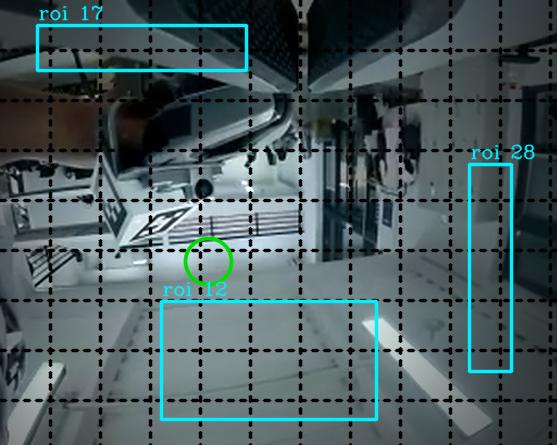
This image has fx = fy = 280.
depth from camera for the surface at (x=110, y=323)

approx. 2.8m

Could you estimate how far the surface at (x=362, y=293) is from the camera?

approx. 3.4m

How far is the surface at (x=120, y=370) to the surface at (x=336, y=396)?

approx. 1.9m

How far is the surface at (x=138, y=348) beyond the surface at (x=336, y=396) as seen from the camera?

approx. 0.6m

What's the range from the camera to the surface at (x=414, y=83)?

approx. 3.2m

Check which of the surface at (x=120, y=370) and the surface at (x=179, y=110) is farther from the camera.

the surface at (x=120, y=370)

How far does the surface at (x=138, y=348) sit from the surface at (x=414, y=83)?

approx. 4.5m

